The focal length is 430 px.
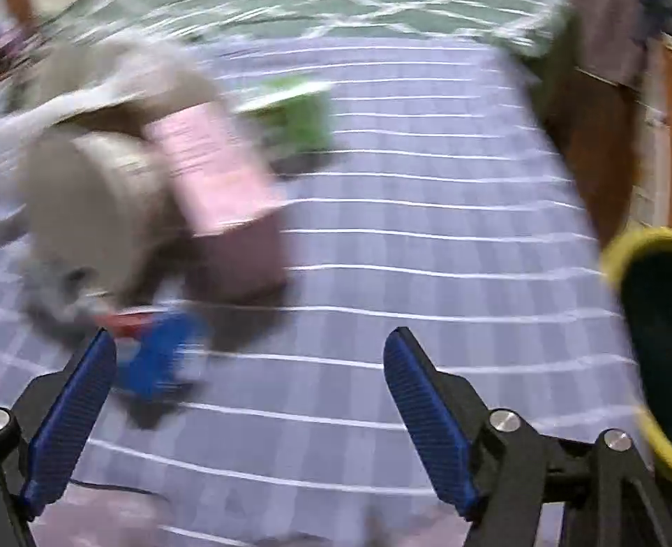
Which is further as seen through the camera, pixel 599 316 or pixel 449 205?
pixel 449 205

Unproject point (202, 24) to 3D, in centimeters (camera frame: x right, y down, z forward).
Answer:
(-39.7, -78.3, 114.1)

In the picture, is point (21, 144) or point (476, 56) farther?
point (476, 56)

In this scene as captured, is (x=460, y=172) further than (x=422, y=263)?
Yes

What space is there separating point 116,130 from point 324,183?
0.140 meters

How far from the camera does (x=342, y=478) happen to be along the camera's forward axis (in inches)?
5.97

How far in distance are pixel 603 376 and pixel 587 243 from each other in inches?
3.49

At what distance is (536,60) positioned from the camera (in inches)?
44.41

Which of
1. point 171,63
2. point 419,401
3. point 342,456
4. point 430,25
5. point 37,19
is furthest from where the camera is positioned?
point 37,19

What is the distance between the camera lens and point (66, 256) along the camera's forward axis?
0.183 meters

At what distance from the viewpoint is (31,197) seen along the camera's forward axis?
0.178 m

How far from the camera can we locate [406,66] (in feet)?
1.206

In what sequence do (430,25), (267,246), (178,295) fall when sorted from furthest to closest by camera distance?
1. (430,25)
2. (178,295)
3. (267,246)

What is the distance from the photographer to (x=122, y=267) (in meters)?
0.177

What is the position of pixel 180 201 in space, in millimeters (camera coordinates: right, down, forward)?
(-73, -33, 190)

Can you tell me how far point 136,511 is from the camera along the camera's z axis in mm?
137

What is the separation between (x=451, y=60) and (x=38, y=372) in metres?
0.415

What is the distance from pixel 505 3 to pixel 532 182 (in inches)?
57.46

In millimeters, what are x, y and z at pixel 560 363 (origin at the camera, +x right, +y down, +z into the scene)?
(108, 44, 181)

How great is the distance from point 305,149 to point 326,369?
16.2 centimetres

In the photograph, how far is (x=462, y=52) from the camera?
0.373 metres

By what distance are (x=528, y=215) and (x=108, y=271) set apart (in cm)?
23.8

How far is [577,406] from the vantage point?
0.540 ft
